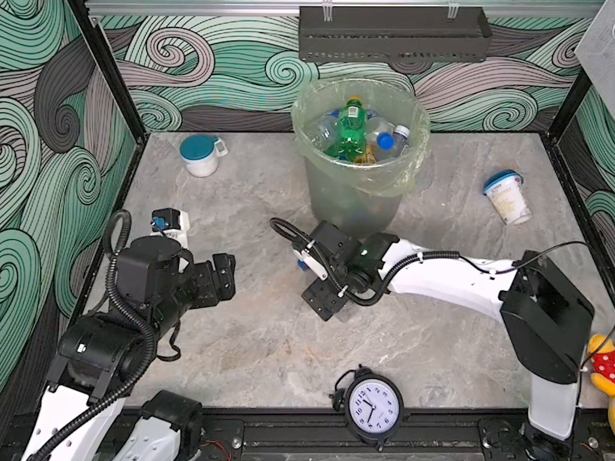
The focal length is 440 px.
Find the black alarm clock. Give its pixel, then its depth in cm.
(370, 405), 76.6 cm
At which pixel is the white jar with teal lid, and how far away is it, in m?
(200, 153), 1.084 m
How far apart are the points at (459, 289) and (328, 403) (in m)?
0.417
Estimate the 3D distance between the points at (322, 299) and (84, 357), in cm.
40.7
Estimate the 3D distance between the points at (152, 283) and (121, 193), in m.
0.767
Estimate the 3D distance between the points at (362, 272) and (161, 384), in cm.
47.9
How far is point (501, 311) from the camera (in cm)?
46.9
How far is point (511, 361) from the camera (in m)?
0.842
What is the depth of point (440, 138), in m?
1.227
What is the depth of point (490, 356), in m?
0.848
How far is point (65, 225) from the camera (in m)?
0.939
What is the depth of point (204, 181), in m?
1.122
